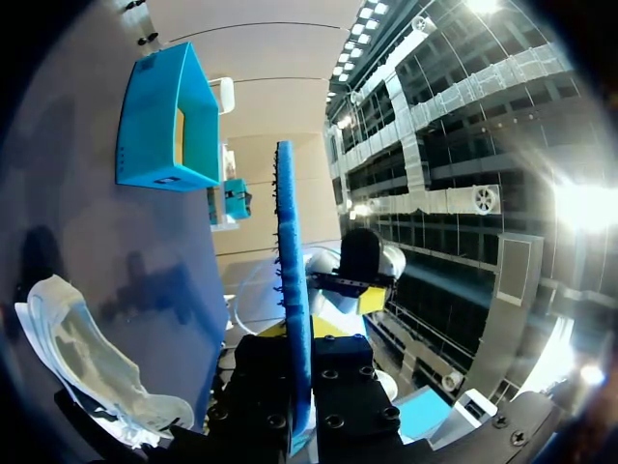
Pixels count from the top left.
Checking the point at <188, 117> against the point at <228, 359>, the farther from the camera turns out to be the point at <228, 359>.
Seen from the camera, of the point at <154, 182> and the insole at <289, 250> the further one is the point at <154, 182>.
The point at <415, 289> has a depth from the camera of 473 cm.
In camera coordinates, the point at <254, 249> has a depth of 229 cm.
